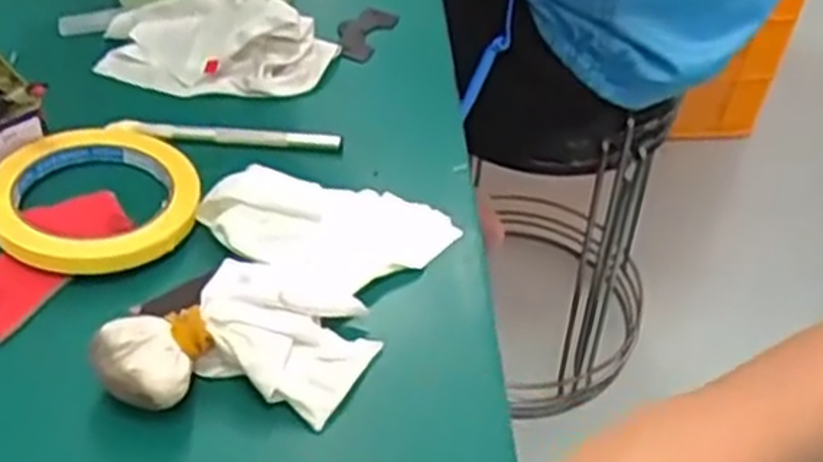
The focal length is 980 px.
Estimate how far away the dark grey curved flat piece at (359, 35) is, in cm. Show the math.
Opposite edges: (381, 10), (343, 58)
Actual span ≈ 3.8 cm
Span in the image = √((381 - 343)² + (58 - 10)²) = 61 px
Distance from the camera = focal length · actual span / span in the image = 980 · 3.8 / 61 = 61.0 cm
